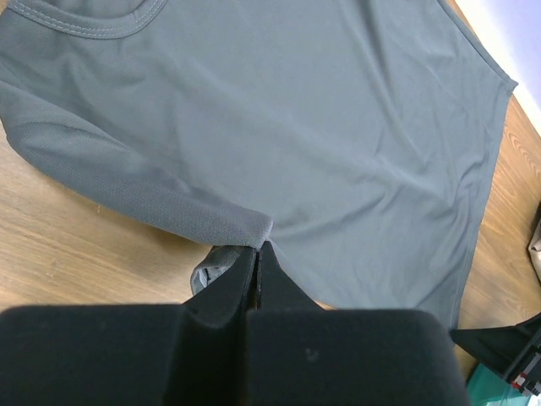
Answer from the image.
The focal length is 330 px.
What's the camera's distance to pixel (467, 173), in millimetres? Leave out the unit. 478
How far is pixel (137, 246) from where the picture was taken, in millimetres? Leave out the unit. 249
Depth of pixel (364, 273) from the viewer, in millimetres? Leave out the unit. 372
Find the distance between pixel (81, 200) and the camera. Answer in millimetres. Leave out the unit. 229
Estimate how far from the lens pixel (61, 90) is. Answer in millimetres. Leave out the unit. 219
